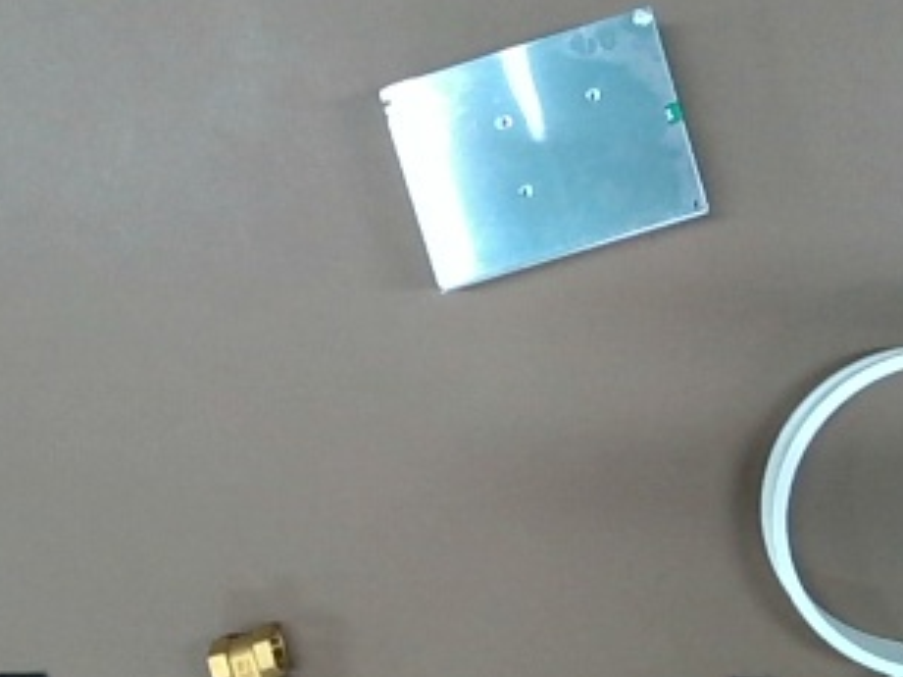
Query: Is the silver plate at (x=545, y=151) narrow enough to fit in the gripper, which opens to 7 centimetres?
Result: No.
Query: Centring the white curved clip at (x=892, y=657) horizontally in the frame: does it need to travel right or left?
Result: Left.
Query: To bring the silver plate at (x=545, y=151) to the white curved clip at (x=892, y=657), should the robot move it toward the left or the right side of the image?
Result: Right.
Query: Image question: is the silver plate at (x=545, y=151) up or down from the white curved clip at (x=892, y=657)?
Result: Up.
